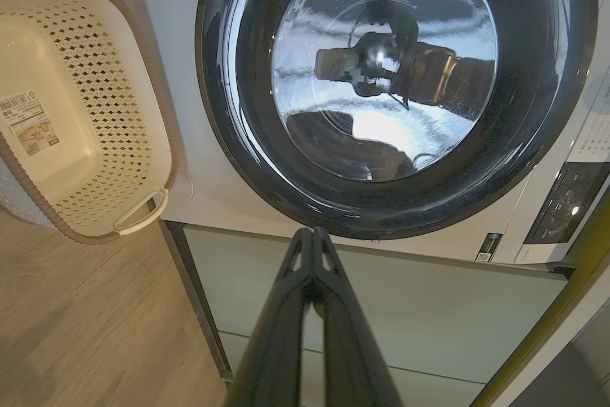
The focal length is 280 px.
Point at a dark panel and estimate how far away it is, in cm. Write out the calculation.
Position in the image: (565, 198)
Edges: (543, 244), (590, 162)
Span in pixels = √((590 - 543)² + (244 - 162)²) = 95 px
Real span ≈ 14.9 cm
Distance from the camera = focal length × real span / span in pixels = 280 × 14.9 / 95 = 43.9 cm
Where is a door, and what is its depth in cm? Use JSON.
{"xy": [245, 142], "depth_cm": 44.8}
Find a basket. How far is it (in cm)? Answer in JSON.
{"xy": [139, 112], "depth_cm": 45.5}
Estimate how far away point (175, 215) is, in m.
0.621
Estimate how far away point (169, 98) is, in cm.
47.0
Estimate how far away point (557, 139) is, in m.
0.368
